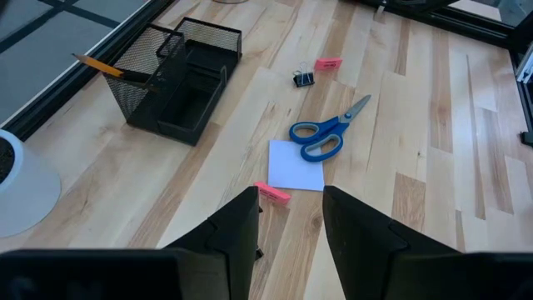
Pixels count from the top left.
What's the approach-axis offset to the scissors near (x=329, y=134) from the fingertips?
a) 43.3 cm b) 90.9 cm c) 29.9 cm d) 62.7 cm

c

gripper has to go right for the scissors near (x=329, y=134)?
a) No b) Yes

b

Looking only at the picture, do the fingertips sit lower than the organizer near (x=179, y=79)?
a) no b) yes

b

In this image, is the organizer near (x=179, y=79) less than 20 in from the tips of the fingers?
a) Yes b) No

a

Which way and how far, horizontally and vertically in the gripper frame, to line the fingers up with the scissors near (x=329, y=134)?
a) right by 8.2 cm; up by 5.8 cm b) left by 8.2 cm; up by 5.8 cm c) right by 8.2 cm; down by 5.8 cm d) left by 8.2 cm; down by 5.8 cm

c

